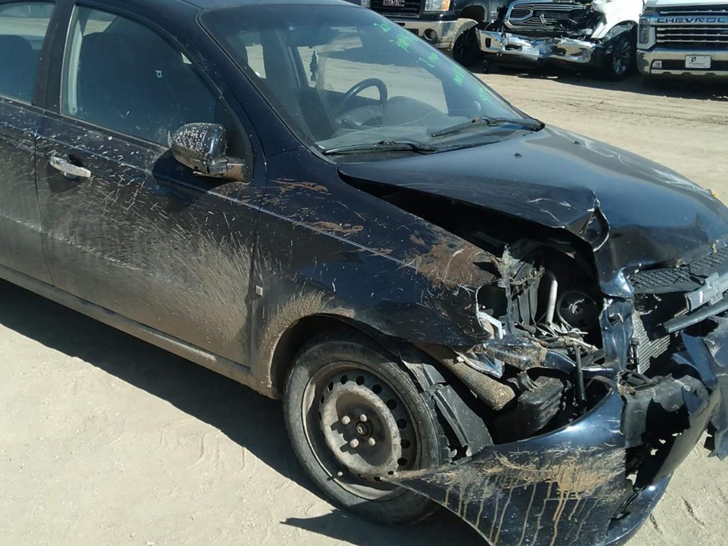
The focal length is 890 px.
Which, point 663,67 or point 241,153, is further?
point 663,67

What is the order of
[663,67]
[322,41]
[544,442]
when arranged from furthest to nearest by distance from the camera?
[663,67]
[322,41]
[544,442]

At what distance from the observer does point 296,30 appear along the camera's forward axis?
4.03 m

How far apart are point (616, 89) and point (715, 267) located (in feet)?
39.5

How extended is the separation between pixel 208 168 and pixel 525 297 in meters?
1.27

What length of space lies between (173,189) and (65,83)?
945 mm

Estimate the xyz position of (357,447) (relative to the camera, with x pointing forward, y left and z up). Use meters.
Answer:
(3.36, 0.03, -0.65)

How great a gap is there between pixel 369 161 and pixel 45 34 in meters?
1.91

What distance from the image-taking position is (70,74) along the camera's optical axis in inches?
160

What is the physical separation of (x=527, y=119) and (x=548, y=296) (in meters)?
1.44

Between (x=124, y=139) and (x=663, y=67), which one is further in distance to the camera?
(x=663, y=67)

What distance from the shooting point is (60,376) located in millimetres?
4332

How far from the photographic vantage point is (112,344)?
4712 millimetres

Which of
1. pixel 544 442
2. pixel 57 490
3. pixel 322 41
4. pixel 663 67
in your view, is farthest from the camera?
pixel 663 67

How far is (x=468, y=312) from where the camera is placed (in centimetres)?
290

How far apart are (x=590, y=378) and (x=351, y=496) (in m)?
1.01

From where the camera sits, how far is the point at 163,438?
3845 millimetres

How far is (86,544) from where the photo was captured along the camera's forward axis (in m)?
3.15

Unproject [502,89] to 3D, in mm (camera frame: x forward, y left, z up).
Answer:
(14241, -2189, 2925)

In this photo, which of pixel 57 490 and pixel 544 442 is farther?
pixel 57 490

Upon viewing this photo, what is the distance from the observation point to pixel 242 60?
3.65 m

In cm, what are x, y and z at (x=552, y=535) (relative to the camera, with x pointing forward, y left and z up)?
(289, -59, -83)

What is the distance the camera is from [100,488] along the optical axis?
3.47 meters
